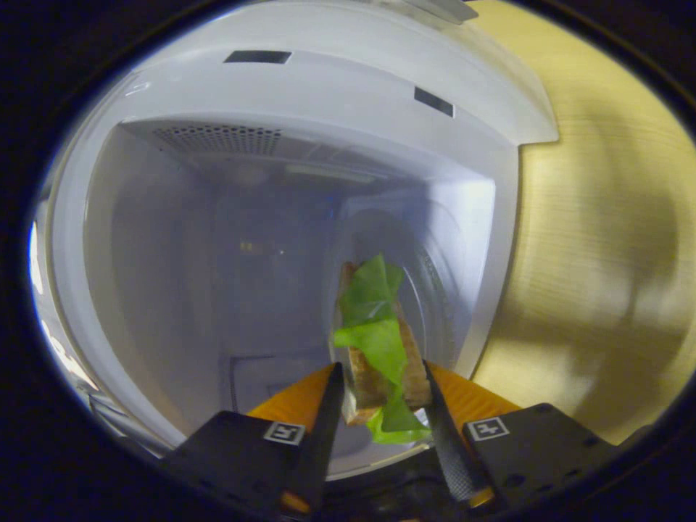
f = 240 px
**Question:** Does the point at [428, 145] or the point at [529, 164] sit farther from the camera? Use a full sentence.
**Answer:** Seen from the camera, of the point at [428, 145] and the point at [529, 164] the further one is the point at [529, 164].

**Question:** Does the point at [472, 414] or the point at [452, 329] sit farther from the camera? Use a full sentence.
**Answer:** Seen from the camera, of the point at [472, 414] and the point at [452, 329] the further one is the point at [452, 329].

**Question:** Does the point at [290, 393] or the point at [450, 276] sit farther from the camera? Use a full sentence.
**Answer:** Seen from the camera, of the point at [290, 393] and the point at [450, 276] the further one is the point at [450, 276].

**Question:** Can you tell how far the point at [540, 399] is from the camera, in m? Use a full sentence.
**Answer:** The distance from the camera to the point at [540, 399] is 0.090 meters.

